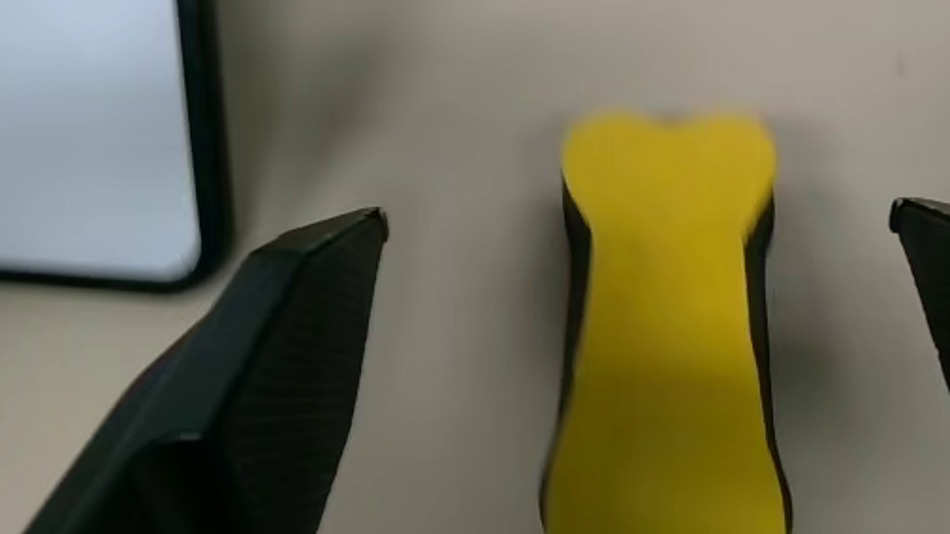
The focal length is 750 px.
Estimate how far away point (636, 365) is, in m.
0.103
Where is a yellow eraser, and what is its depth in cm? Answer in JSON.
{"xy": [666, 476], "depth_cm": 9.7}
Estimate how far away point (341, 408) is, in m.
0.084
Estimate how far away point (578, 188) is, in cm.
11.8
